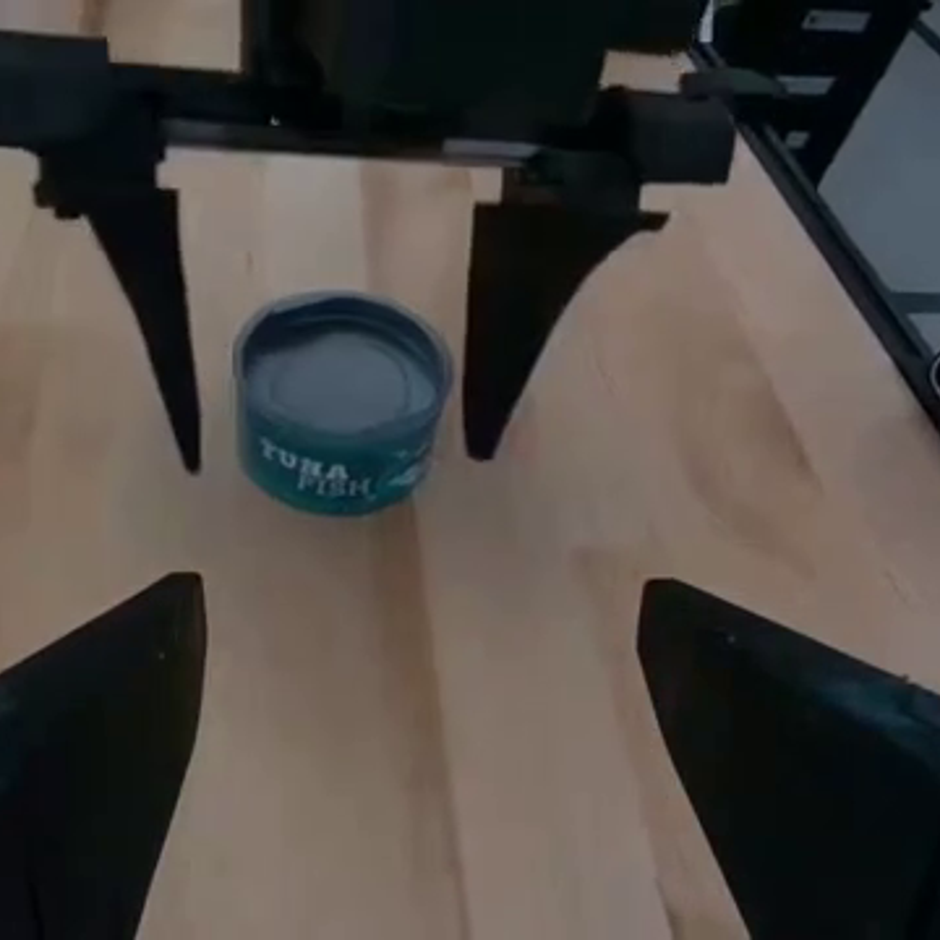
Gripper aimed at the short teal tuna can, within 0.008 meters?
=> no
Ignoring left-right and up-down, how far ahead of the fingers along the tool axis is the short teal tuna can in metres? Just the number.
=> 0.139
